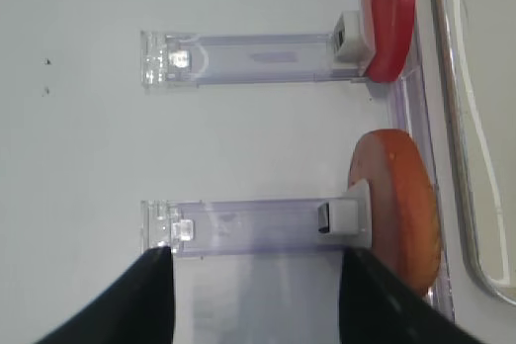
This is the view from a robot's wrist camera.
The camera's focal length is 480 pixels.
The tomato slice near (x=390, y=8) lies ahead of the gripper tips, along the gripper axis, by 172 millimetres.
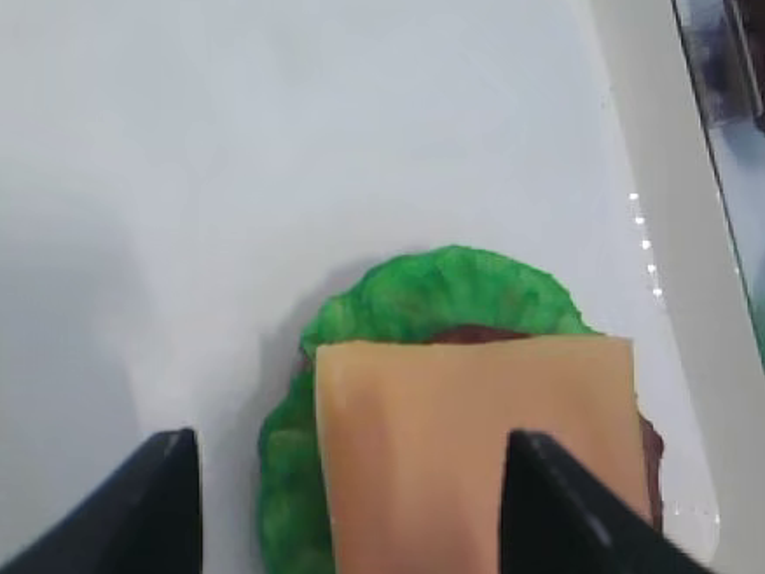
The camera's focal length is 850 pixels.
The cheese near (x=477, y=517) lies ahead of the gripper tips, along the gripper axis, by 48 millimetres.
